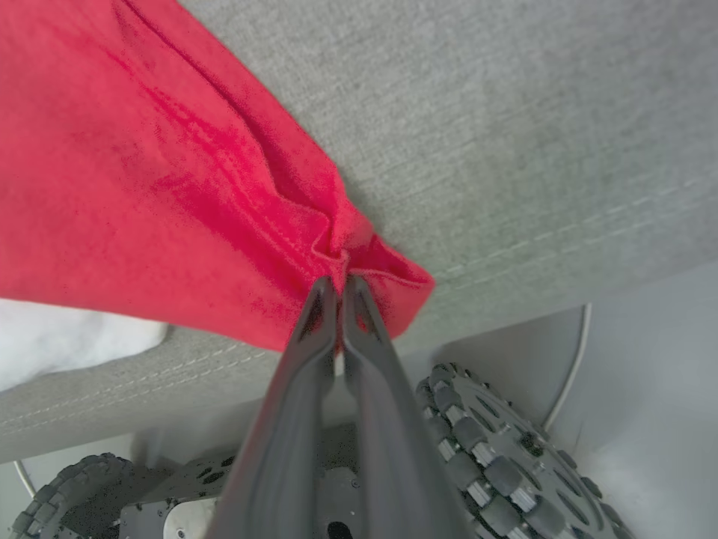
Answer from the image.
The z-distance from the camera to the spot at pixel (338, 133) is 10.3 centimeters.
In camera coordinates, the spot at pixel (355, 106) has a depth of 10.0 centimeters.
The actual distance between the spot at pixel (525, 46) and the spot at pixel (338, 133) is close to 5.2 centimeters.
A string stretched from the spot at pixel (610, 46) to the spot at pixel (355, 106) would measure 6.4 centimeters.
The camera sees the spot at pixel (525, 46) at a depth of 9.1 centimeters.
The z-distance from the camera to the spot at pixel (533, 159) is 10.2 centimeters.
Measured from the camera, the spot at pixel (472, 168) is 10.4 centimeters away.
